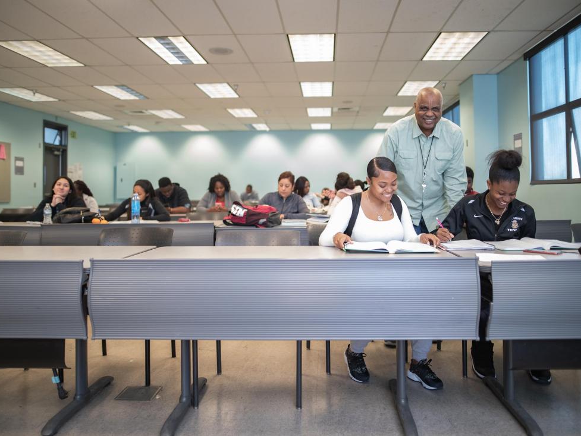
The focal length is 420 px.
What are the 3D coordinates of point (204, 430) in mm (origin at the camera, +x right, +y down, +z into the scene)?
(-369, 907, 1768)

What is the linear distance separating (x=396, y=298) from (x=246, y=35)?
4.53 m

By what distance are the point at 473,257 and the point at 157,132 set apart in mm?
12667

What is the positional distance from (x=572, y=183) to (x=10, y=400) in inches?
224

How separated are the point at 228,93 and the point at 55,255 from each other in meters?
6.62

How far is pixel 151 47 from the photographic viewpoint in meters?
5.59

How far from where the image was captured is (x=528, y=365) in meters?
1.74

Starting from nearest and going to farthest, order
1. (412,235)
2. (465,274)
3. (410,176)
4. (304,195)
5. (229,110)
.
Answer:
(465,274) < (412,235) < (410,176) < (304,195) < (229,110)

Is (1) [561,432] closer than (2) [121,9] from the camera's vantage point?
Yes

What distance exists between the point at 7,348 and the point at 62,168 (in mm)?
10220

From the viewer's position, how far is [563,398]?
6.68 feet

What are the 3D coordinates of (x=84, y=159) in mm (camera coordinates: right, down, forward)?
(-5768, -1645, 11507)

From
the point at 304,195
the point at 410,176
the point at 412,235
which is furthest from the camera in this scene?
the point at 304,195

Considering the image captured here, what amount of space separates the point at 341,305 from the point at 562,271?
32.0 inches

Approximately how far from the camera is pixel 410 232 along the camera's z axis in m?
2.19

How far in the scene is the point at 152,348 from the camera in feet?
9.17

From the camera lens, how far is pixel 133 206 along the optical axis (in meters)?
3.89

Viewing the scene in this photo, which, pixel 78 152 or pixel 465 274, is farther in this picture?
pixel 78 152

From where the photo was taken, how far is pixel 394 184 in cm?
207

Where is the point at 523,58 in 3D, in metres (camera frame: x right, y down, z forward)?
(3.33, -2.28, 6.00)

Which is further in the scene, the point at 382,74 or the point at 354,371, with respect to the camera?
the point at 382,74

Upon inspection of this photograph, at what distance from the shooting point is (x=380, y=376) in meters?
2.35

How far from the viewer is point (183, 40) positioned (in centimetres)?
534
